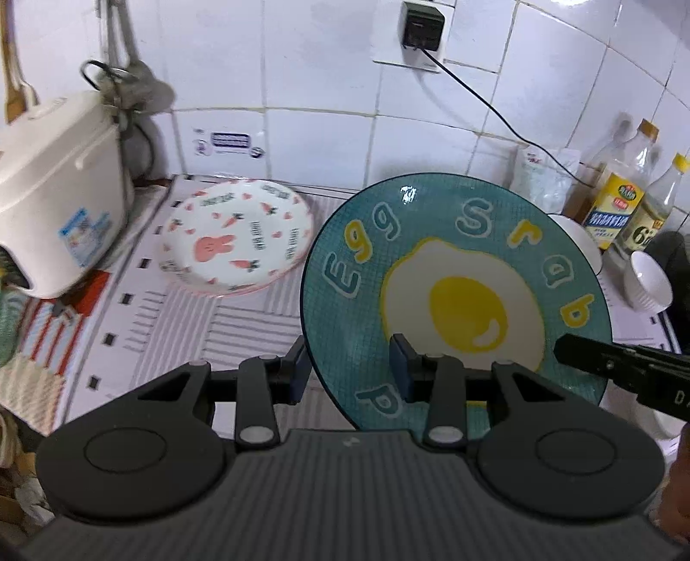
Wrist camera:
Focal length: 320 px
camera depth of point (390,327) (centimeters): 17.2
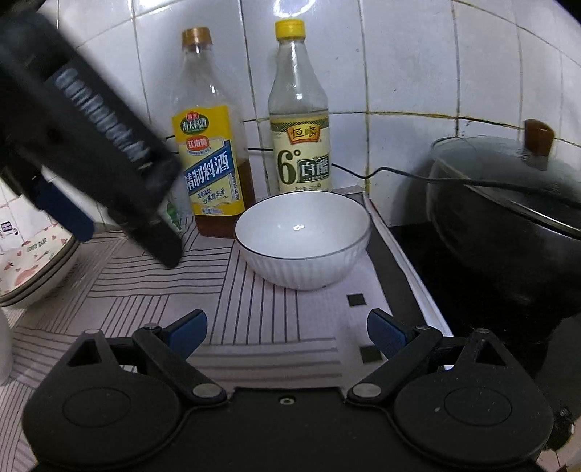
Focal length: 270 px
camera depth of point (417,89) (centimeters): 30.2
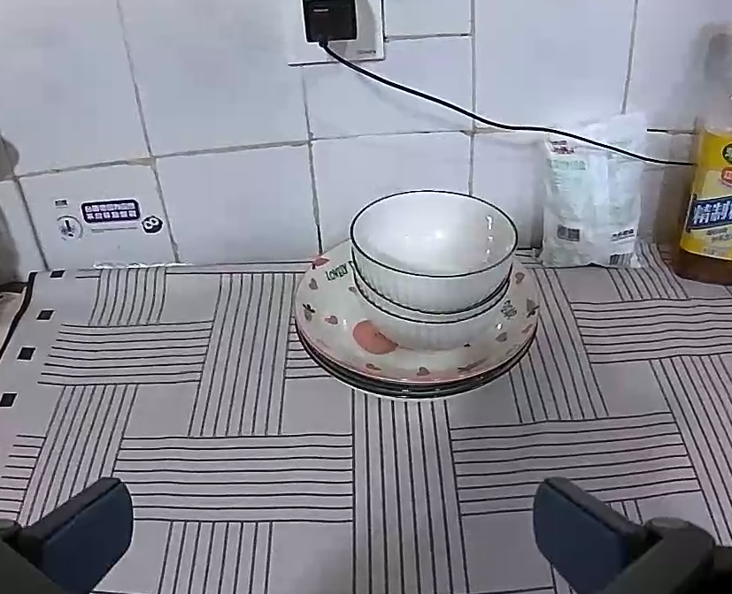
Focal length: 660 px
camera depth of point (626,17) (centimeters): 52.4
